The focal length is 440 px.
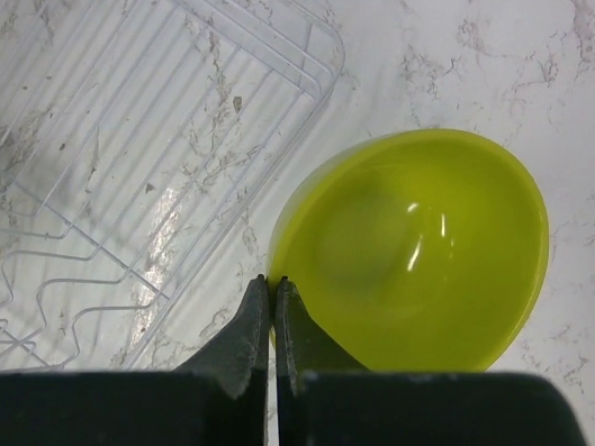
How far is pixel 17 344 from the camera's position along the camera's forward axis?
0.374 metres

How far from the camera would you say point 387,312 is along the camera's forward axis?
204 millimetres

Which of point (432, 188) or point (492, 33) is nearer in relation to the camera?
point (432, 188)

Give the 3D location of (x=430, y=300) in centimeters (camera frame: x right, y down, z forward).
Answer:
(6.0, 3.5, 20.2)

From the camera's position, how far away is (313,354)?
0.086 meters

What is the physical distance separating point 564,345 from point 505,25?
253 mm

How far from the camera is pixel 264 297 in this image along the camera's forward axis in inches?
4.99

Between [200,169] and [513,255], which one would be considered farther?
[200,169]

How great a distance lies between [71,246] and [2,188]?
0.080 metres

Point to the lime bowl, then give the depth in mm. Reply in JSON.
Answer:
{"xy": [417, 247], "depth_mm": 203}

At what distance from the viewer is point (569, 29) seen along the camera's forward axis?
33.9 centimetres

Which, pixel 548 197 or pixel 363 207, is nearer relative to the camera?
pixel 363 207

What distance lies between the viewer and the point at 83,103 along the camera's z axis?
0.363 m

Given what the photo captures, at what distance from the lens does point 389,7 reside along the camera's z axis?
34.5cm

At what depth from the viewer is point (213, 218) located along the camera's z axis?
0.360 meters

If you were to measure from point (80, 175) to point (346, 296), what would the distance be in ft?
0.900

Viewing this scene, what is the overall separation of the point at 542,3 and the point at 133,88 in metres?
0.327

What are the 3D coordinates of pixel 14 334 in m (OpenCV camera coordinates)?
(-0.252, 0.099, 0.376)
